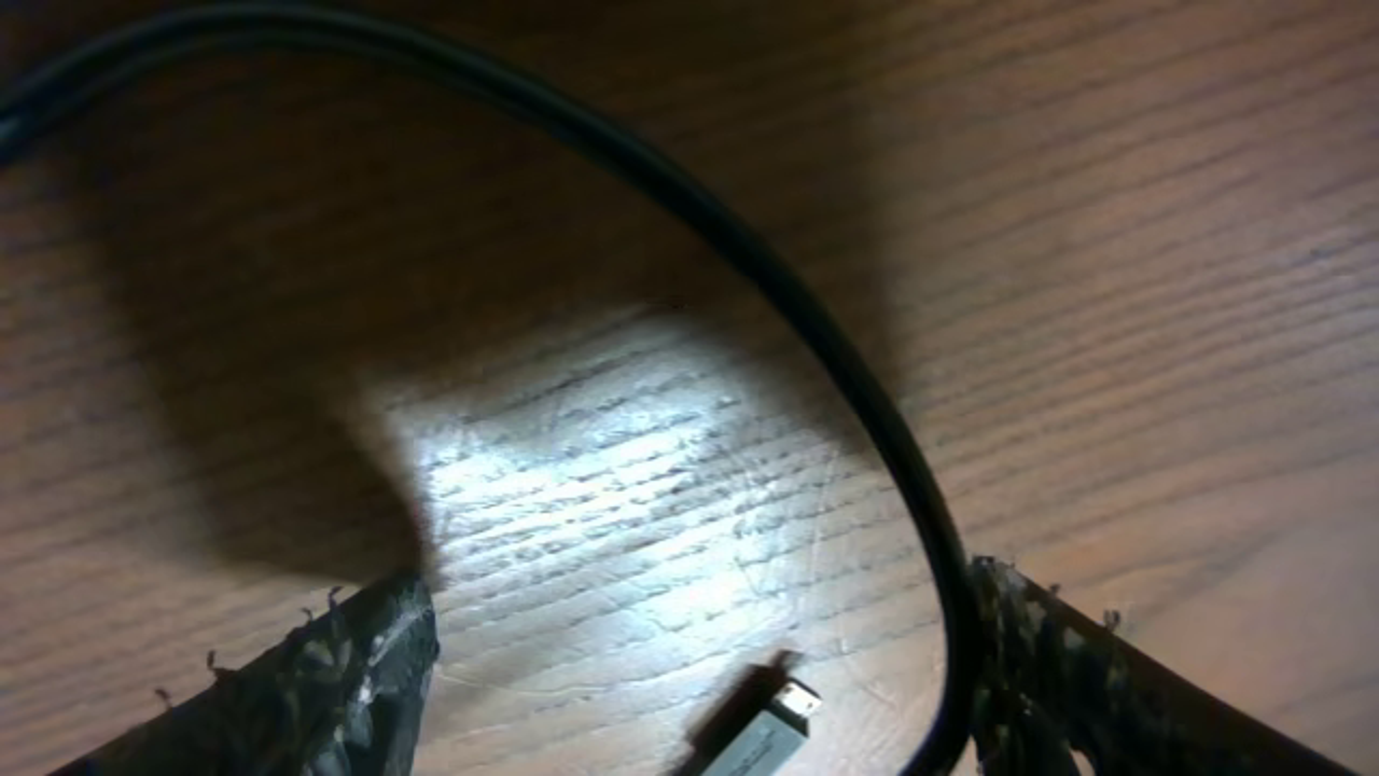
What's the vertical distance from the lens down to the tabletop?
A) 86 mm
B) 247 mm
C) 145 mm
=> A
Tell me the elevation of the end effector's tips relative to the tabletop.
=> 17 mm
